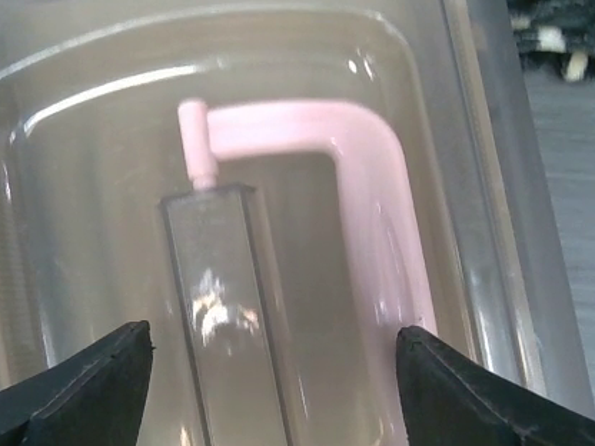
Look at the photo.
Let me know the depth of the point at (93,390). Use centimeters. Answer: Approximately 10.3 centimeters
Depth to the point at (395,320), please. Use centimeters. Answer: Approximately 14.4 centimeters
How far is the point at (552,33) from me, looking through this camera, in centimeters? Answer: Approximately 32.8 centimeters
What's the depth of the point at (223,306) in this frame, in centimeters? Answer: Approximately 14.8 centimeters
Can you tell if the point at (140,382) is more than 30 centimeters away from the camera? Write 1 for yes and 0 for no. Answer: 0
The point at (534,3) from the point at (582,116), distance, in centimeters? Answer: Approximately 10.2 centimeters
